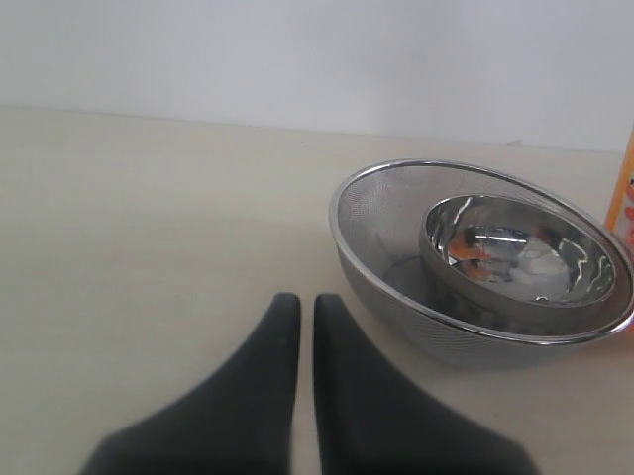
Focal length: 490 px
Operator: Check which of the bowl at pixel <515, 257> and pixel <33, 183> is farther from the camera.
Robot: pixel <33, 183>
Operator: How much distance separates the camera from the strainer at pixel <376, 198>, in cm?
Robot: 44.1
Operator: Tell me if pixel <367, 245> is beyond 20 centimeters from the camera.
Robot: yes
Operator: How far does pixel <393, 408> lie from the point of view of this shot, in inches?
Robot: 2.7
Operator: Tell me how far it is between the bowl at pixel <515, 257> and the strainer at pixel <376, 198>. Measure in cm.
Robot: 12.5
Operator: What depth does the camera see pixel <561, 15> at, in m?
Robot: 0.614
